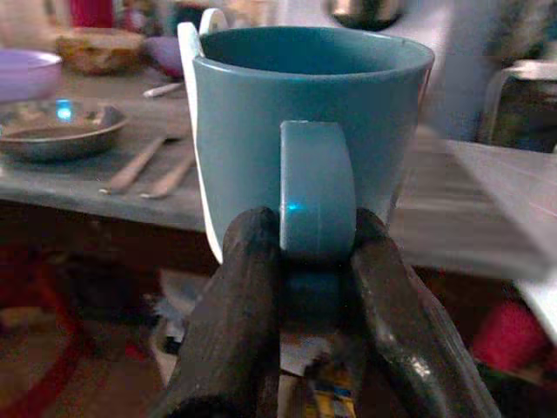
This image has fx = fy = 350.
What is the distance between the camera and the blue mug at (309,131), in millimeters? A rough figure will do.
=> 83 millimetres.
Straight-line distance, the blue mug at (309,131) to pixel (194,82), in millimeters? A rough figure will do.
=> 44 millimetres.
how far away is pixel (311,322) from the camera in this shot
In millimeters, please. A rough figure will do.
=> 78 millimetres.
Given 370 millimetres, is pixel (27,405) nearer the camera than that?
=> Nope.
